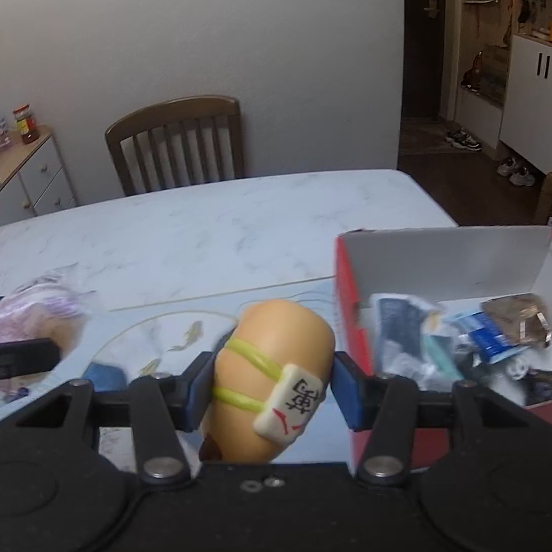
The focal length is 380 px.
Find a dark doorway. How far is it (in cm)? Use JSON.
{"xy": [427, 102], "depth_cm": 278.7}
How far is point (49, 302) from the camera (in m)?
0.16
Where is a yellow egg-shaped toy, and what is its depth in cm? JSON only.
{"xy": [273, 365], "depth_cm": 12.4}
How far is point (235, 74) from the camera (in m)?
1.11
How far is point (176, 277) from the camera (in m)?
0.51
